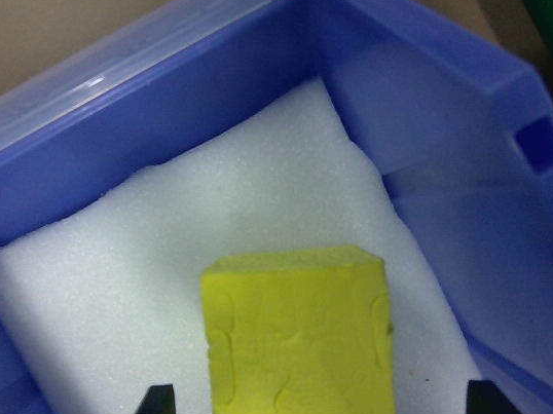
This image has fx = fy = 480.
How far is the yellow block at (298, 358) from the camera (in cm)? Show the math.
Actual size: about 5.6 cm
Edges: (209, 365), (391, 351)
Size in pixels = sqrt((391 - 209)^2 + (365 - 351)^2) = 183 px
Distance from the camera = focal length * actual size / size in pixels = 480 * 5.6 / 183 = 14.7 cm
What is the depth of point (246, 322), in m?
0.146
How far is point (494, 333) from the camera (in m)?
0.174
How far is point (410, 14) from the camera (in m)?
0.126
